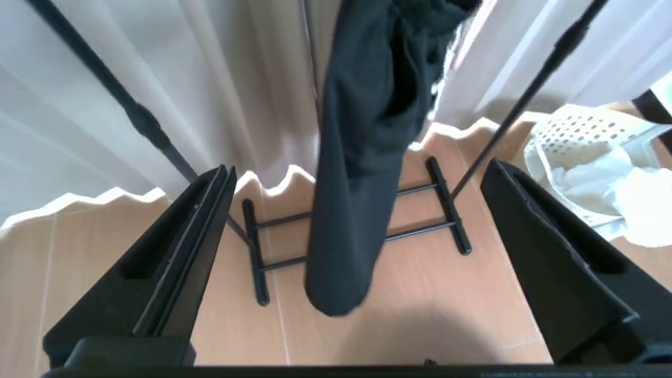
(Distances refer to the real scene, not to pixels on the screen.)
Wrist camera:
The estimated distance from the spot at pixel x=246, y=305 to the spot at pixel x=45, y=222 is 0.9 m.
The spot at pixel x=246, y=305 lies at roughly 1.2 m from the camera.
The range from the camera to the spot at pixel x=45, y=222 is 1.4 m.
